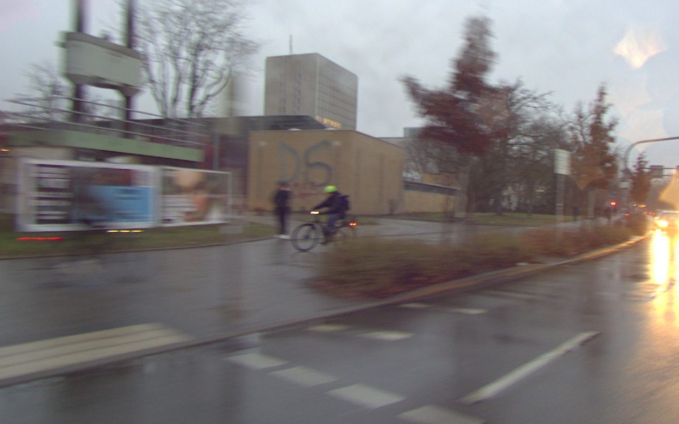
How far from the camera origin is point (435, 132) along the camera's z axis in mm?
11973

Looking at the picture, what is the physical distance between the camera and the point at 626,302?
8089 mm

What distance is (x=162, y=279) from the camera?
8.95 m

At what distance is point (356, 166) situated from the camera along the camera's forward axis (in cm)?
3696

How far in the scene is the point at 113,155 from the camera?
15803mm

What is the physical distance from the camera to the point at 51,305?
23.3 ft

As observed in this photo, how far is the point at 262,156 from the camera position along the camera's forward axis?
39300 mm

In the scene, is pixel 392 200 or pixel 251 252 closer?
pixel 251 252

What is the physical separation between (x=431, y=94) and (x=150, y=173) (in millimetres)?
8983

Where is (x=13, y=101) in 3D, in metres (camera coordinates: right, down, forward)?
(-9.36, -3.07, 16.01)

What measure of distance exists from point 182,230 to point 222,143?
153 ft

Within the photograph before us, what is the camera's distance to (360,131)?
37282 mm

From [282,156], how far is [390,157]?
9453 millimetres

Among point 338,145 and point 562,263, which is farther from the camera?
point 338,145

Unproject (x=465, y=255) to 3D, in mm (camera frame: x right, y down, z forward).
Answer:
(2622, 859, 10752)

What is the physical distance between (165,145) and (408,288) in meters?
11.3

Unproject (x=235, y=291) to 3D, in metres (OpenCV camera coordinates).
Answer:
(-1.60, 1.19, 8.38)

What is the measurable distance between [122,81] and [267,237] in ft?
38.1

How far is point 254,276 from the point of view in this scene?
969 cm

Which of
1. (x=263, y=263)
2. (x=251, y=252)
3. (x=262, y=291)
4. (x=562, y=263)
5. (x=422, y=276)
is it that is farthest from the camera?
(x=562, y=263)

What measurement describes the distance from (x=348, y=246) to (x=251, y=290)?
198 cm

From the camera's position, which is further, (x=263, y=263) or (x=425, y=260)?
(x=263, y=263)

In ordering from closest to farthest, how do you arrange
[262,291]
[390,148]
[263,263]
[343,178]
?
[262,291]
[263,263]
[343,178]
[390,148]
